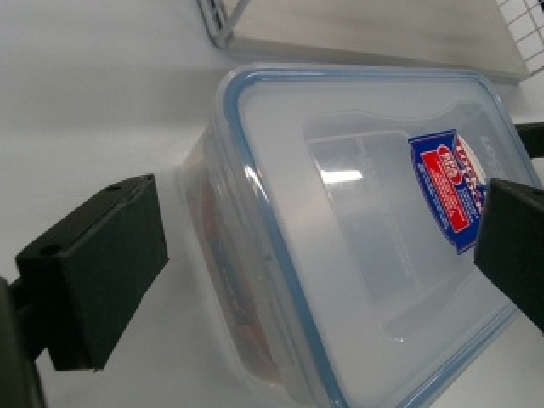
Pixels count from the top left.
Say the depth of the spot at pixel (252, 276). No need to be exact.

11 centimetres

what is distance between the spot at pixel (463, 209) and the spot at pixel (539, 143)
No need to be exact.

13 centimetres

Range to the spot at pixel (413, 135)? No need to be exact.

15 centimetres

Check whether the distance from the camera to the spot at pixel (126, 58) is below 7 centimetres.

no

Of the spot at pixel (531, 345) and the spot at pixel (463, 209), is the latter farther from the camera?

no

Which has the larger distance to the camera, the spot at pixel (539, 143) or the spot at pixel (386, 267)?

the spot at pixel (539, 143)

